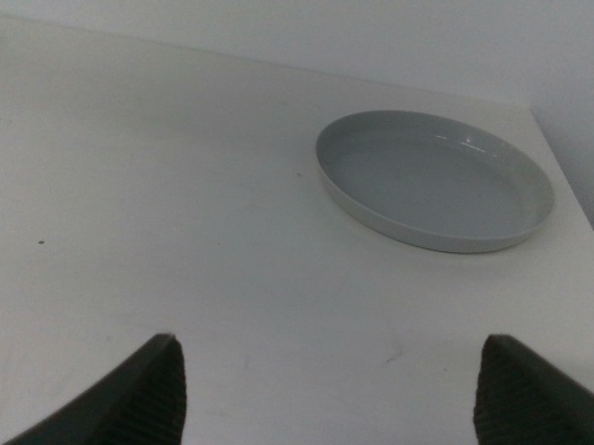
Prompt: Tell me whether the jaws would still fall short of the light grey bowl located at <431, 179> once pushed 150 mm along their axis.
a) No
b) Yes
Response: b

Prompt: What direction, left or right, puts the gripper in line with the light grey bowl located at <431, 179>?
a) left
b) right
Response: b

